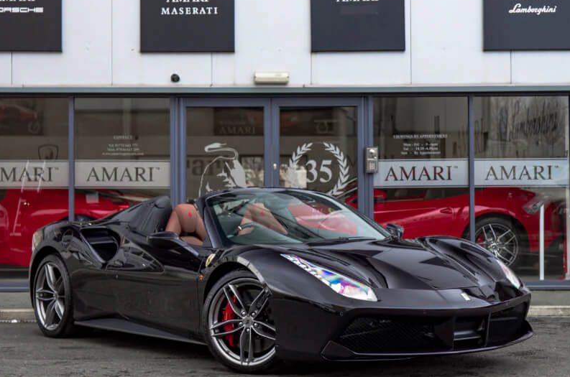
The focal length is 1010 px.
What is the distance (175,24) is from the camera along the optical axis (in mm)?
12657

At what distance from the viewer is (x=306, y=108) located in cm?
1287

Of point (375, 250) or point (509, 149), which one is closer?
point (375, 250)

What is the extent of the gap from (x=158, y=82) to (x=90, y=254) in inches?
195

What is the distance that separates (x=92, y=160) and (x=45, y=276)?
4323 millimetres

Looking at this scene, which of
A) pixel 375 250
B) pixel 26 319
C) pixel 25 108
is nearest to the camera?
pixel 375 250

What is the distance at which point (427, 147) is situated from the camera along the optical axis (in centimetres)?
1291

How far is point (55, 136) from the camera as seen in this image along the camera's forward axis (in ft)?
41.8

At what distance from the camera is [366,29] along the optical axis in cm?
1274

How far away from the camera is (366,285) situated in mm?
5995

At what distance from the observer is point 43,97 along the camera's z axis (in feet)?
41.8

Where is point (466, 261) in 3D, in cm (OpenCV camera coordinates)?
(122, 49, 683)

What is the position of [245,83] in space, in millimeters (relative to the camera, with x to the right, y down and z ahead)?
(-497, -1320, 12673)

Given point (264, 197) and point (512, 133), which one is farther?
point (512, 133)

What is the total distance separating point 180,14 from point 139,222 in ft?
17.9

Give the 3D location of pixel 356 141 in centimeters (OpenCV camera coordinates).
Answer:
(91, -61, 1289)

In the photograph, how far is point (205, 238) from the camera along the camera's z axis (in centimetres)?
699

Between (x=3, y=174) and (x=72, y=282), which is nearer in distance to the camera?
(x=72, y=282)

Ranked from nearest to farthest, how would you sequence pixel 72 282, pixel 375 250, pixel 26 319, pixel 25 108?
1. pixel 375 250
2. pixel 72 282
3. pixel 26 319
4. pixel 25 108

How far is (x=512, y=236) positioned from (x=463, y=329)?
23.4 ft

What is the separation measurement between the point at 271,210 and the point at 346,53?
18.9 feet

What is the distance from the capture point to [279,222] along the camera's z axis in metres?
7.22

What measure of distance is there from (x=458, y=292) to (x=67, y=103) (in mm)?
7786
